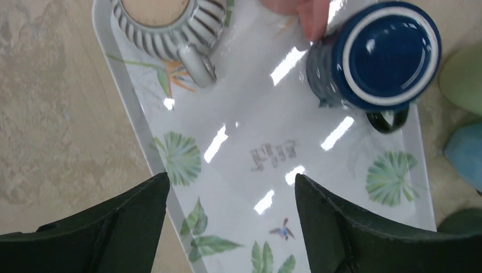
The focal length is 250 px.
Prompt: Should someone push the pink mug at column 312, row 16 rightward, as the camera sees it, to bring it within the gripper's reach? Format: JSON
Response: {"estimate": "no"}

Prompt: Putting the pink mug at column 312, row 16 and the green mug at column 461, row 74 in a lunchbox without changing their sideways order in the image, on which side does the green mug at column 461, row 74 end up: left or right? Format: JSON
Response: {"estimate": "right"}

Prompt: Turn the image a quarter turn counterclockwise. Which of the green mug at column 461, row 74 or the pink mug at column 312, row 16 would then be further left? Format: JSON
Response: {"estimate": "the pink mug"}

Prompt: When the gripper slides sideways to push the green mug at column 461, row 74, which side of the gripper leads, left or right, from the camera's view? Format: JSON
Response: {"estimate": "right"}

